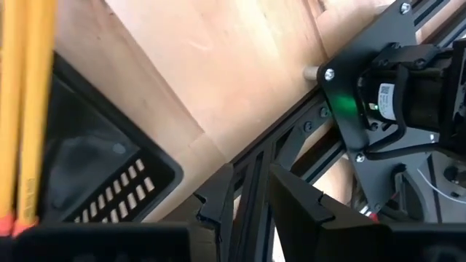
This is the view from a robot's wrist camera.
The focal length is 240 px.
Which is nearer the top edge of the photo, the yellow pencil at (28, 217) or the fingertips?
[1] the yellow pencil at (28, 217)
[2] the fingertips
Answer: 2
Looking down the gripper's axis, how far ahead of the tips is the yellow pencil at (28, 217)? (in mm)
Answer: 15 mm
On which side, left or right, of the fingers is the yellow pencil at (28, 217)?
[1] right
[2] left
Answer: 2
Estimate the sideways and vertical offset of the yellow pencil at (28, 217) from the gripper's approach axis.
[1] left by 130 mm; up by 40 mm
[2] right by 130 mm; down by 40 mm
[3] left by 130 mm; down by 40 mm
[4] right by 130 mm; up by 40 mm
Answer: 3
